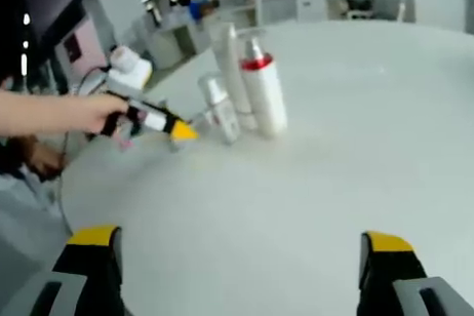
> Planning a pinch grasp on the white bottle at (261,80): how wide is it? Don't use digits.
Five centimetres.
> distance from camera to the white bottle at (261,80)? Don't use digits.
Twenty-nine centimetres.
